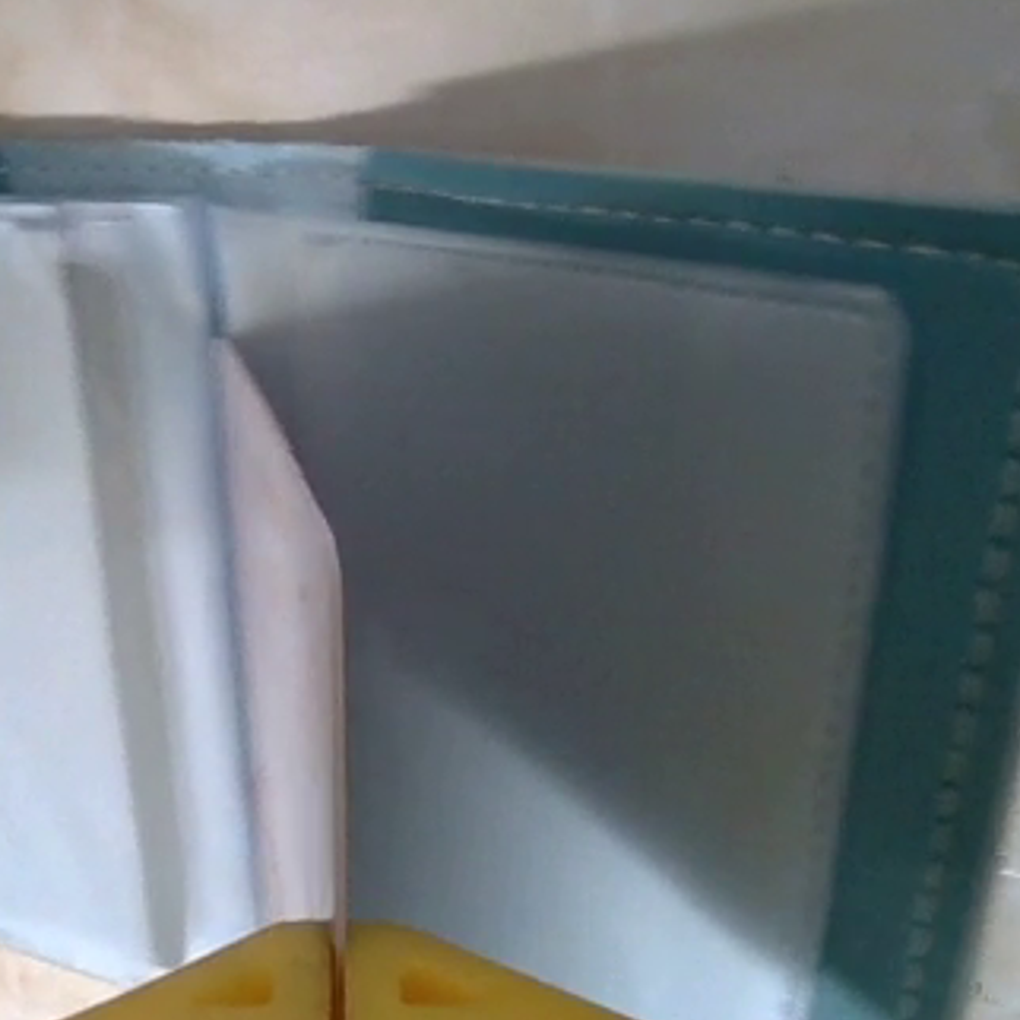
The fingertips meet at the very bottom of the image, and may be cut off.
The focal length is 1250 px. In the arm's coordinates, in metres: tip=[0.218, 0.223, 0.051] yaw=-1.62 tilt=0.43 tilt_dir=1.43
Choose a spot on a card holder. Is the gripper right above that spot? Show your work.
Card holder: pixel (970, 625)
Where the gripper would land: (504, 719)
Gap right in the image ≈ 0.040 m
Gap up in the image ≈ 0.018 m
Image right, in the arm's axes = (cos(yaw), sin(yaw)) = (cos(-1.62), sin(-1.62)) = (-0.049, -0.999)
Image up, in the arm's axes = (-sin(yaw), cos(yaw)) = (0.999, -0.049)
Move = gap right * image right + gap up * image up = 0.040 * (-0.049, -0.999) + 0.018 * (0.999, -0.049) = (0.016, -0.041) m
New position = tip + move = (0.218, 0.223) + (0.016, -0.041) = (0.234, 0.182) m
Length of the move = sqrt(0.016^2 + (-0.041)^2) = 0.044 m
Lined up (within 0.02 m)? 0.044 >= 0.02, so no
